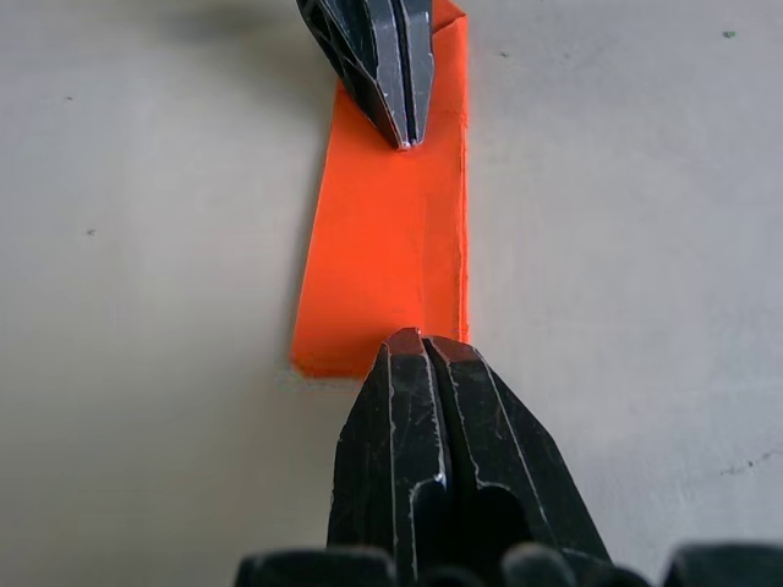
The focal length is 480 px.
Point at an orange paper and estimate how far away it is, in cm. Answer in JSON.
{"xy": [387, 259], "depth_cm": 11.7}
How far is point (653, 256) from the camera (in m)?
0.120
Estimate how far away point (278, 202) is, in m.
0.137
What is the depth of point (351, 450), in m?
0.066
